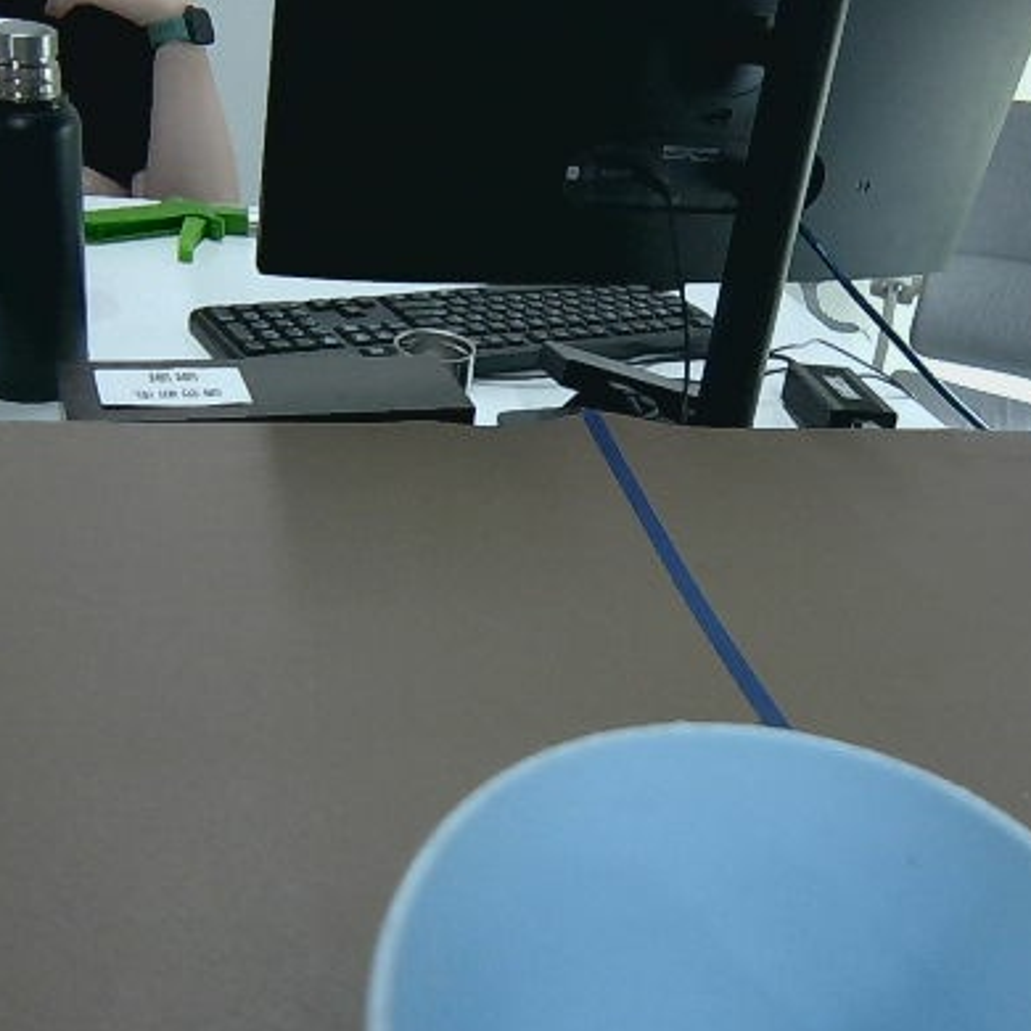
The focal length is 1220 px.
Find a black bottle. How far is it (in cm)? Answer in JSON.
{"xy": [14, 120], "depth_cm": 69.6}
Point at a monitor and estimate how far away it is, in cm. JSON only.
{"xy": [519, 56], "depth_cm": 65.9}
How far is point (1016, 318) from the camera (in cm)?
199.3
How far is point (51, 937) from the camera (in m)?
0.315
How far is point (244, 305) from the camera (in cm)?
92.2
